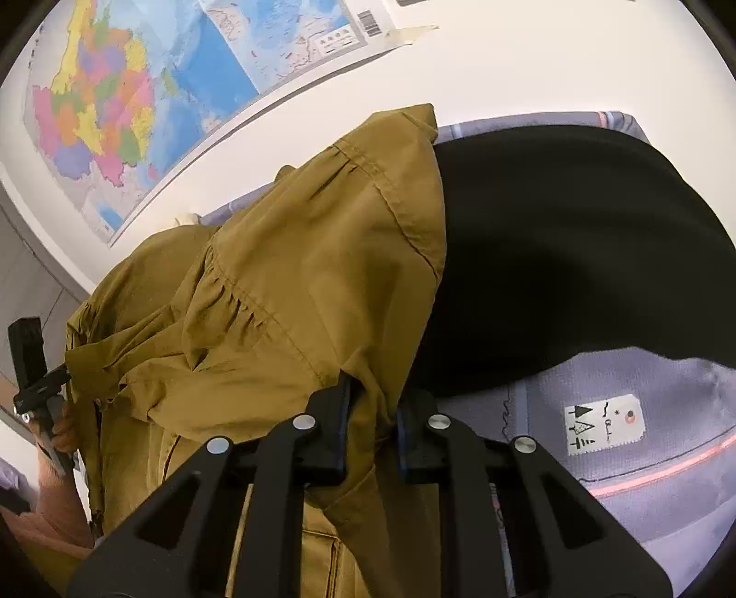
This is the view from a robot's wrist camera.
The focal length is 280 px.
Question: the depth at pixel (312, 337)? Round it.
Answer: About 13 cm

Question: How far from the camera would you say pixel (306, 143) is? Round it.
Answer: About 32 cm

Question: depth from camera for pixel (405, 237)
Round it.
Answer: About 12 cm

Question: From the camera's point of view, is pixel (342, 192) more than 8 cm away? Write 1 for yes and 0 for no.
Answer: 1

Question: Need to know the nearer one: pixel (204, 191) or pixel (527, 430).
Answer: Pixel (527, 430)

